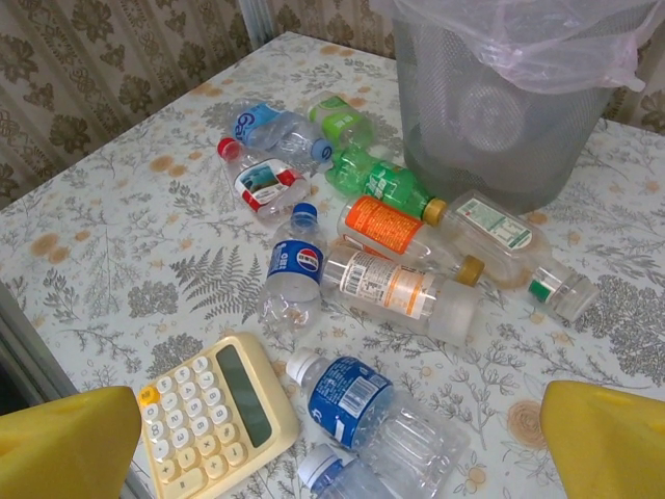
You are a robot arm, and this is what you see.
If this photo is mirrored horizontally, which side of the green bottle near column 358, row 174 will the yellow calculator be on, right or left?
right
Splitting the photo into two halves along a vertical line through the gripper, is the yellow calculator found in the left or right part?
left
